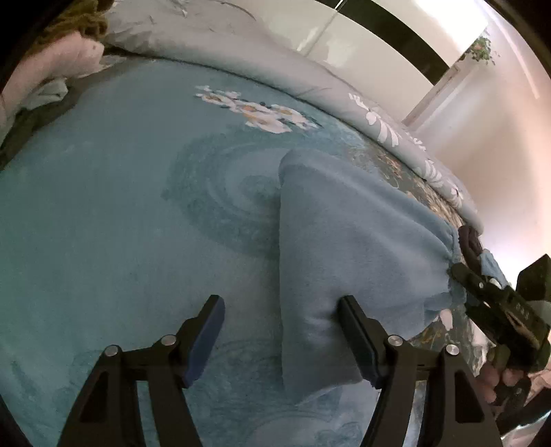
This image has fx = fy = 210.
Question: What's the distance from my viewpoint to the spot at (197, 354)? (Unit: m) Number only.
Answer: 0.071

Question: Give the depth of the spot at (419, 136) relative to the camera. (Unit: m) Number only.
Answer: 2.482

Question: What's the camera depth reading for the spot at (132, 107)? (Unit: m) Number only.
Answer: 0.188

Question: How far is the spot at (290, 284) from where the picture was taken? (Unit: m) Number only.
Answer: 0.124

Question: Is the spot at (297, 350) in front of the spot at (166, 370), as seen from the camera? (yes/no)
Answer: no

Question: Taking 0.1 metres as the threshold, is the spot at (209, 213) beyond it from the camera? (yes/no)
Answer: yes

Question: How far off is the spot at (297, 350) from the spot at (132, 107)? (Unit: m) Number only.
Answer: 0.327

